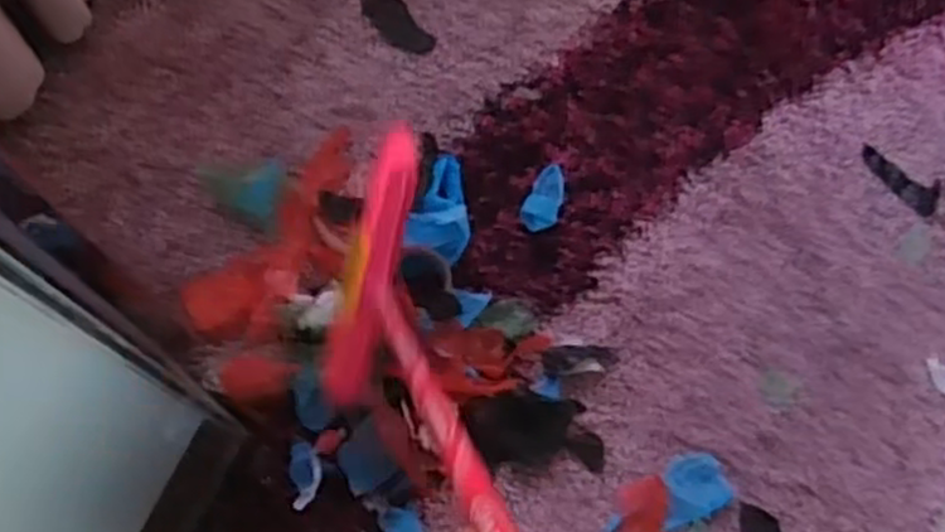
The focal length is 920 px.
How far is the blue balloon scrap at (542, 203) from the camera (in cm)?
126.0
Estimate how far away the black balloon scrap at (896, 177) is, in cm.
127.8
